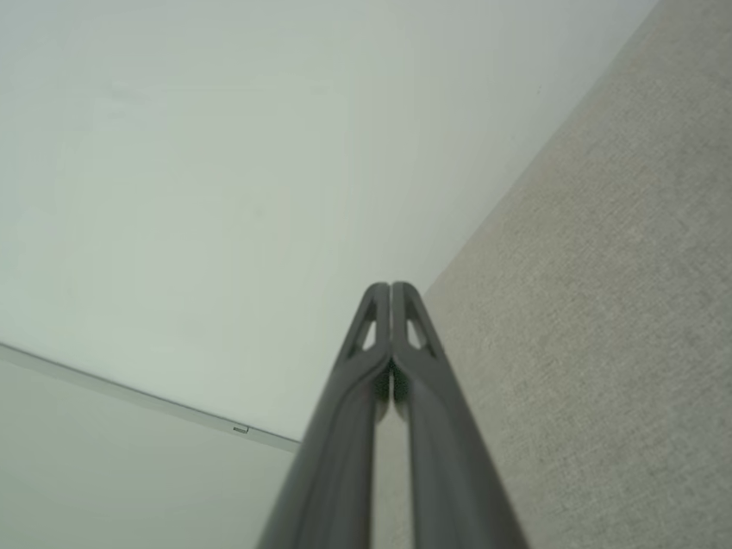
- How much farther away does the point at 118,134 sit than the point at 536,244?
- 30.7 cm
